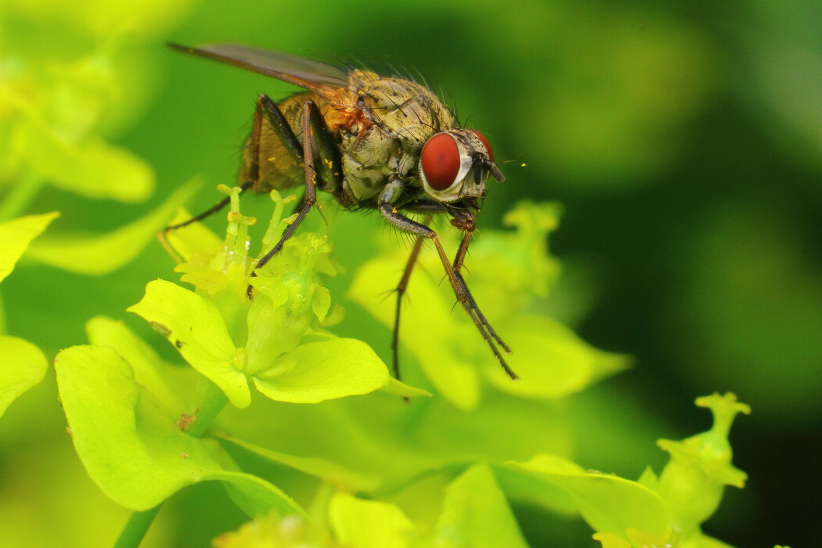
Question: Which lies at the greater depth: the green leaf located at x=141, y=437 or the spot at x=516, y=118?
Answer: The spot at x=516, y=118

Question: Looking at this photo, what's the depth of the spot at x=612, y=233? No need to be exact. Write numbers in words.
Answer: Two inches

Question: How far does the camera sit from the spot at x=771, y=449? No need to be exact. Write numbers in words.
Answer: Two inches

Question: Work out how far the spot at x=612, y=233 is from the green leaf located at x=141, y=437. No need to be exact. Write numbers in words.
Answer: One inch

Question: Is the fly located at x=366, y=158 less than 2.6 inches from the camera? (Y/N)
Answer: Y

